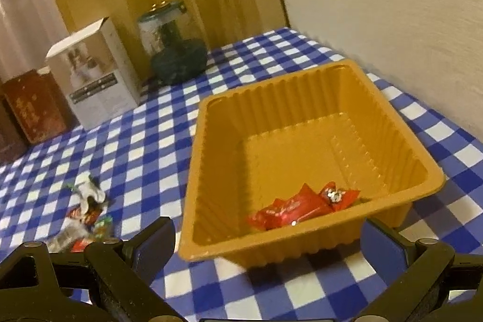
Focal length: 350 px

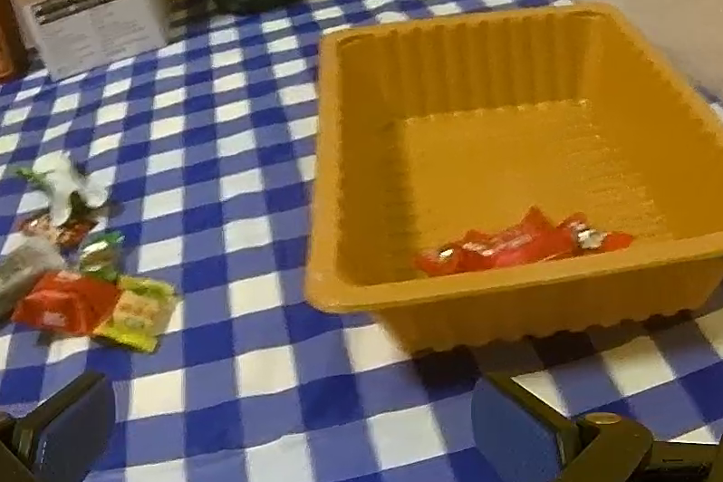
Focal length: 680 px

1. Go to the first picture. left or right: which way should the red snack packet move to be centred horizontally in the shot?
Left.
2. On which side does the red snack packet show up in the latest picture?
Left.
